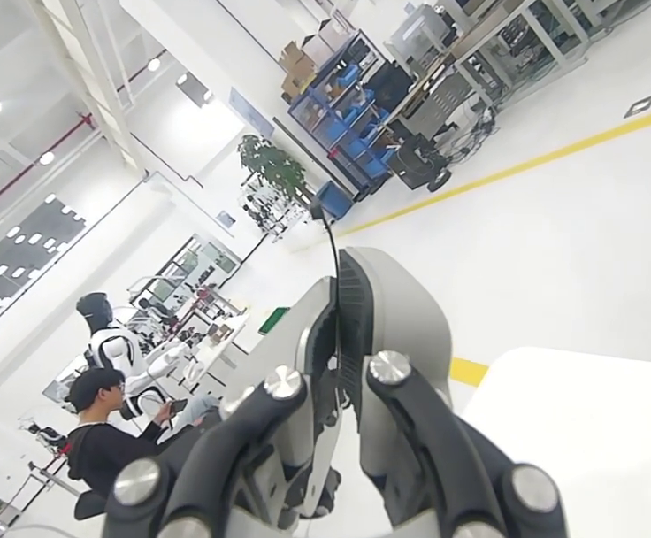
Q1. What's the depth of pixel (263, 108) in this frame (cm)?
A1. 488.2 centimeters

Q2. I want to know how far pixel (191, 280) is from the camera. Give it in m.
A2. 6.931 meters

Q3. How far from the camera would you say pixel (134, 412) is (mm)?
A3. 2556 millimeters

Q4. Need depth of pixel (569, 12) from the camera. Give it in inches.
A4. 119.8 inches

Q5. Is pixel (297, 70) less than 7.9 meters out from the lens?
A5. yes

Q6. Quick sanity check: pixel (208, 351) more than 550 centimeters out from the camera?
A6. no

